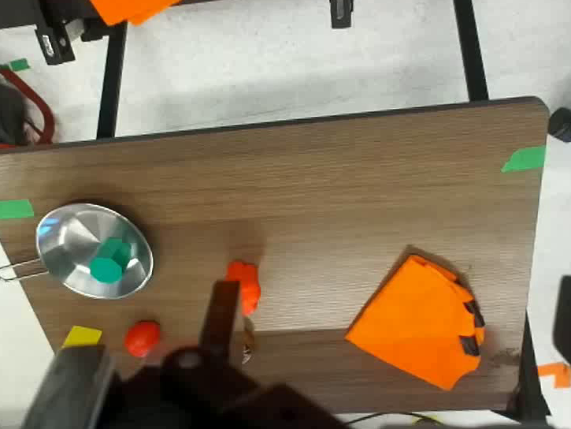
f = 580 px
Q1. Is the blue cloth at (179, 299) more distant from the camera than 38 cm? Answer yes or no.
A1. The camera can't see the blue cloth from here.

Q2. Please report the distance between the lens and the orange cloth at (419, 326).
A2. 72.0 cm

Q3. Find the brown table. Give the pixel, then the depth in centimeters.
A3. (306, 182), 63.4 cm

